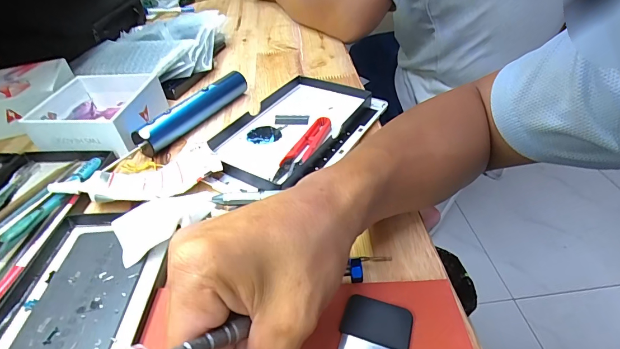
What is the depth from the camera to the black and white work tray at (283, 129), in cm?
35.9
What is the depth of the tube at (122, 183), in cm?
30.7
